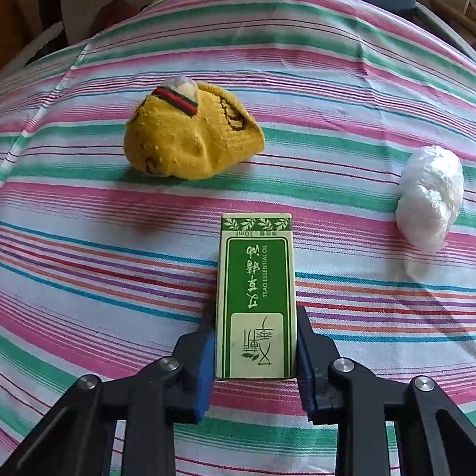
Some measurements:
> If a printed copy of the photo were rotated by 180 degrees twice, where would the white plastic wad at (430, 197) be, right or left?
right
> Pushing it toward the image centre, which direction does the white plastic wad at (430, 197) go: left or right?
left
